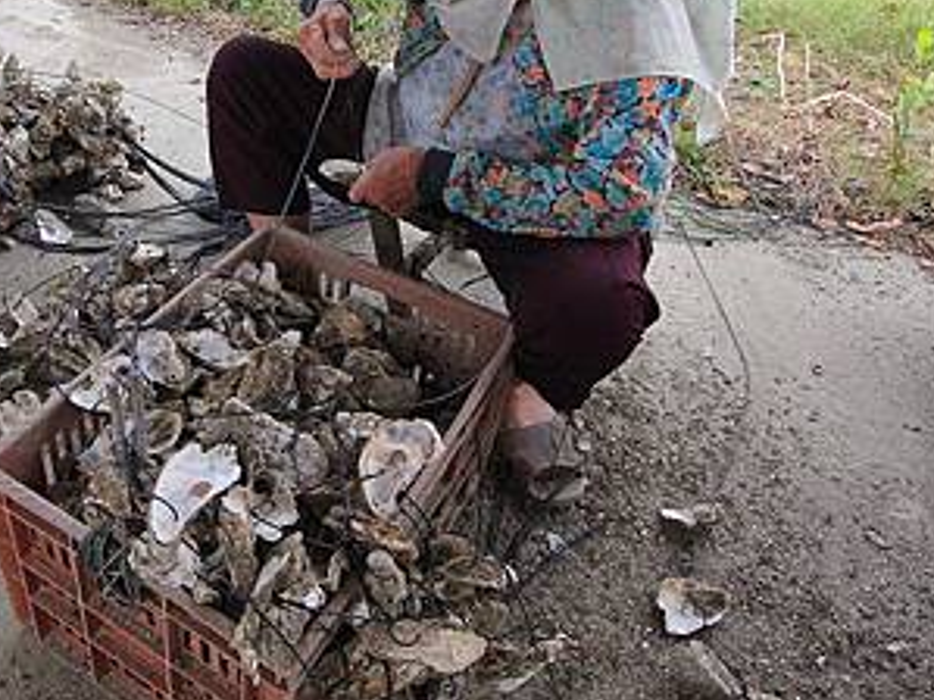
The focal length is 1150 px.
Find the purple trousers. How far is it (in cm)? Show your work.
Pixel: (526, 270)
Opposite edges: (210, 79), (635, 345)
Apparent span = sqrt((635 - 210)^2 + (345 - 79)^2) = 501 px
Real span: about 58.1 cm
Depth = focal length * real span / apparent span = 1150 * 58.1 / 501 = 133.4 cm
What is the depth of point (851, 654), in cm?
128.5
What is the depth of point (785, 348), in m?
1.716
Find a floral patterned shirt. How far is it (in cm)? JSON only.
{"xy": [560, 129], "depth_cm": 130.6}
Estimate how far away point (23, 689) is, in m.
1.201
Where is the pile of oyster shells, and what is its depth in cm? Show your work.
Pixel: (288, 489)
Opposite edges: (163, 326), (438, 682)
Apparent span = sqrt((438 - 163)^2 + (682 - 326)^2) = 450 px
Real span: about 42.2 cm
Depth = focal length * real span / apparent span = 1150 * 42.2 / 450 = 107.8 cm
